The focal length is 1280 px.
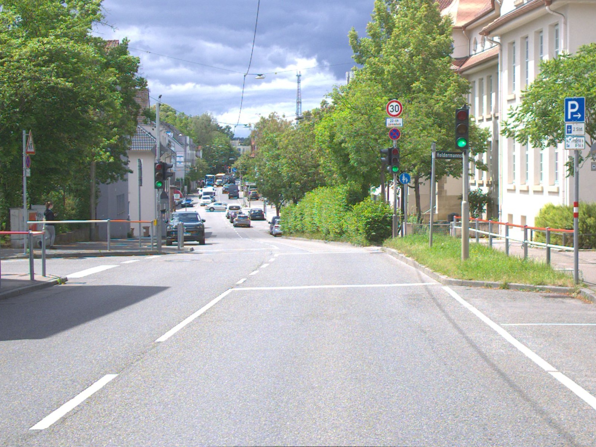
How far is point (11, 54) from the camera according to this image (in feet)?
143

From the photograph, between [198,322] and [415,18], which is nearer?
[198,322]

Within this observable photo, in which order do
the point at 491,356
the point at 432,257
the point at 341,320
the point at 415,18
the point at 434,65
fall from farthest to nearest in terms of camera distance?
the point at 415,18 > the point at 434,65 > the point at 432,257 > the point at 341,320 > the point at 491,356

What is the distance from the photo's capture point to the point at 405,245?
38.3 m

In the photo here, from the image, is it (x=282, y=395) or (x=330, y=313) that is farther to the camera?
(x=330, y=313)

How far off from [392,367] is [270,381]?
1.44 m

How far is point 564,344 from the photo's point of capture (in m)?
14.6

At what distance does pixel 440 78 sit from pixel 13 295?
48.0m

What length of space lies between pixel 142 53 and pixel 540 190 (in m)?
24.8

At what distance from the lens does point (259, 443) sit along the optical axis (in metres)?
8.45

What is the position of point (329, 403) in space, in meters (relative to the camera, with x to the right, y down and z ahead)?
(0.25, 1.44, 10.32)

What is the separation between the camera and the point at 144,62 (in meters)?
66.1

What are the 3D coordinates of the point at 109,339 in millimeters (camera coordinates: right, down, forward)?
(-2297, 1409, 15553)

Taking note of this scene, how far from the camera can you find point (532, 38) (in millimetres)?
55171

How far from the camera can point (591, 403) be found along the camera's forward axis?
10.2m

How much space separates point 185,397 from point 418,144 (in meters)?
37.7

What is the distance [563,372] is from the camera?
1213 cm

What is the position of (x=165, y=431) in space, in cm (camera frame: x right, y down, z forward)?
(-93, 143, 890)

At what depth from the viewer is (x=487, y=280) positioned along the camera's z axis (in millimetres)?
23368

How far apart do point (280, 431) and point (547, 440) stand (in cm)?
181

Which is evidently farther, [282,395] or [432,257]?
[432,257]

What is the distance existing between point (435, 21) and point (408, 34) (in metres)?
1.70

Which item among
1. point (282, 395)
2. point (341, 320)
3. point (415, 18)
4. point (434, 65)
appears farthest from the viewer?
point (415, 18)
